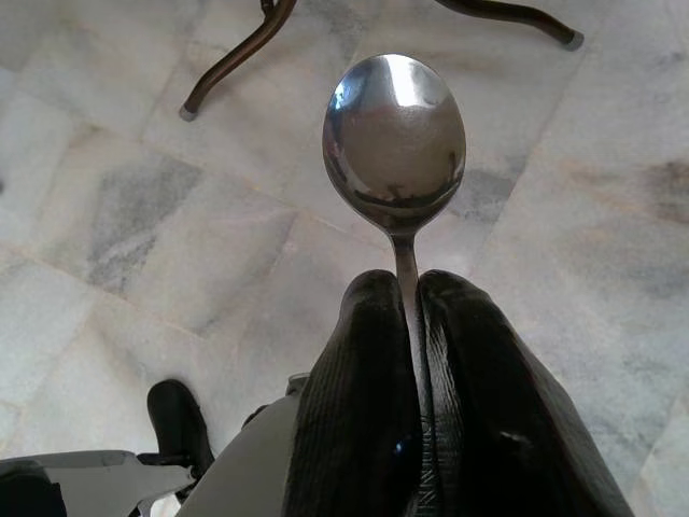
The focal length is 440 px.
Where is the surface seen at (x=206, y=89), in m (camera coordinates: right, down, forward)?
(-0.216, -0.256, 0.677)

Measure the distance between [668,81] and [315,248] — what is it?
2.005 feet

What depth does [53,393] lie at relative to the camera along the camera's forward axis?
703 mm

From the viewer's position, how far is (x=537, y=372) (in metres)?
0.065

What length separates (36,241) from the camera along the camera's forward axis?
0.749 m

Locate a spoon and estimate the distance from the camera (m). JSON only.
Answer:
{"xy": [393, 141], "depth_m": 0.112}

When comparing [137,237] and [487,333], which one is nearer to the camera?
[487,333]

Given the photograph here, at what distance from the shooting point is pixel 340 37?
0.730 metres

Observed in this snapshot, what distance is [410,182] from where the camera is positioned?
11.4 centimetres

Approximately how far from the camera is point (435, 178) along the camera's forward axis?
0.114 metres

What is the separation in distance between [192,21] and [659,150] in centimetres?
82.1

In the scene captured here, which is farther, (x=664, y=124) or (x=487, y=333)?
(x=664, y=124)

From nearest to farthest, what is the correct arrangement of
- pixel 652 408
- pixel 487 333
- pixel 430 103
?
pixel 487 333, pixel 430 103, pixel 652 408

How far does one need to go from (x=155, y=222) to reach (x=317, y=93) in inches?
13.73

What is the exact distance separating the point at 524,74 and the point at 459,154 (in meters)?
0.682

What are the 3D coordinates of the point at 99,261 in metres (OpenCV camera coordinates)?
(-0.414, 0.015, 0.727)

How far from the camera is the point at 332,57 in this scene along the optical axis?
2.386 ft

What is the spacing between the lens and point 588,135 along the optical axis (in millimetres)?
667
